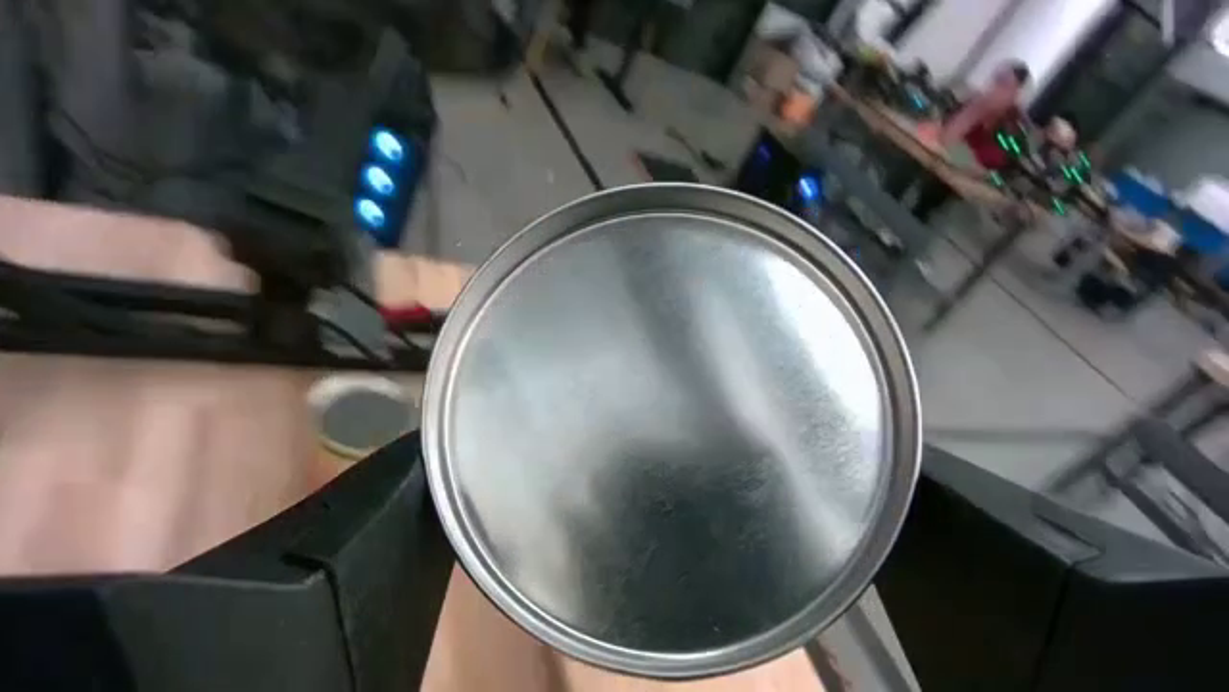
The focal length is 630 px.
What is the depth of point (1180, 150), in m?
4.175
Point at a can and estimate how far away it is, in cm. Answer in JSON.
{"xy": [673, 410], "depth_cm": 9.5}
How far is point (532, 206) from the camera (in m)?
2.631
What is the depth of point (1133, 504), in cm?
244.9
